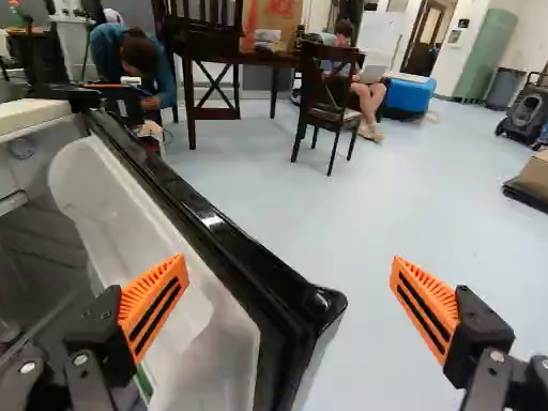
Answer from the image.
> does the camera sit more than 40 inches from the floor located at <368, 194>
Yes
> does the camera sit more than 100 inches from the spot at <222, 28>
No
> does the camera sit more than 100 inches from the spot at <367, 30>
Yes
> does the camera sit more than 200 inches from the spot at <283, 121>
No
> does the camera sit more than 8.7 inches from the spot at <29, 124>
Yes
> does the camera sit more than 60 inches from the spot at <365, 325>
No
